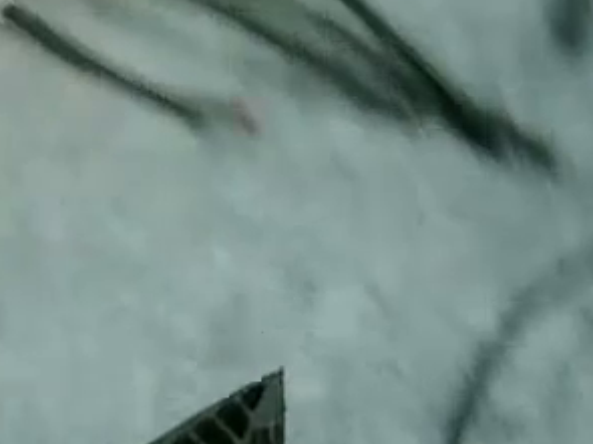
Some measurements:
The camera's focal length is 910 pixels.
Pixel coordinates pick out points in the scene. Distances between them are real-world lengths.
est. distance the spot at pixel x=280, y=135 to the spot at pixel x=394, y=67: 0.04 m.
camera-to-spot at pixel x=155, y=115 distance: 0.26 m.
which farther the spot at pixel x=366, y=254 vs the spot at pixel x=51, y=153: The spot at pixel x=51, y=153.
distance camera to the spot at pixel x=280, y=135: 0.24 m.
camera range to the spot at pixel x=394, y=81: 0.24 m.
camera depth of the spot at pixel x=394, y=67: 0.24 m.
